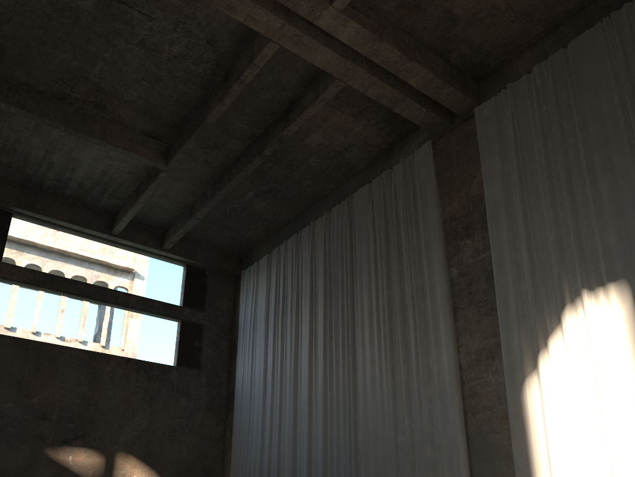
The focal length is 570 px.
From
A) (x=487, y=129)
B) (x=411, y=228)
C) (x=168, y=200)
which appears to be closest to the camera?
(x=487, y=129)

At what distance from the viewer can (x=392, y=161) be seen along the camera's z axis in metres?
13.0

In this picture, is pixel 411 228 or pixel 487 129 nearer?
pixel 487 129

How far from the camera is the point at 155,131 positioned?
41.9 feet

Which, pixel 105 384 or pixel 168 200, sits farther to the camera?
pixel 168 200

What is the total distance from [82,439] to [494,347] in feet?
32.7

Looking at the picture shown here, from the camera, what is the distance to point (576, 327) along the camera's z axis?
801cm

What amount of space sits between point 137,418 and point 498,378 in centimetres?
952

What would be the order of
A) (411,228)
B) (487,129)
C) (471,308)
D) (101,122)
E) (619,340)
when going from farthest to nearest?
(101,122)
(411,228)
(487,129)
(471,308)
(619,340)

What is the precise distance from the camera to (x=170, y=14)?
10.2 metres

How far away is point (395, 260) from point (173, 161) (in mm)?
5297

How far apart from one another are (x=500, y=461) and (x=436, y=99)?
6581 millimetres

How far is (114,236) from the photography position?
51.2ft

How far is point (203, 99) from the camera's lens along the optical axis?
11.9m

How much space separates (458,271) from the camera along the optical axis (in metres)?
10.3

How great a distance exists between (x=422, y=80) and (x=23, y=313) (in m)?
36.9

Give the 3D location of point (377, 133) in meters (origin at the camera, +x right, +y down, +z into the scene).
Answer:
(1.30, -2.25, 12.79)

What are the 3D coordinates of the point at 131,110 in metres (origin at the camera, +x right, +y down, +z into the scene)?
(-3.82, -2.59, 12.23)

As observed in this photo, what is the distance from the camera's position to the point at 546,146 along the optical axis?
9482 millimetres

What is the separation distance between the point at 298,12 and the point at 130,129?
508 centimetres

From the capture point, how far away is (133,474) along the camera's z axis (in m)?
13.6

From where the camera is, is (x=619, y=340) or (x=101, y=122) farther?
(x=101, y=122)

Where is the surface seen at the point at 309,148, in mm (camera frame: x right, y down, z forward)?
(-173, -1996, 13255)
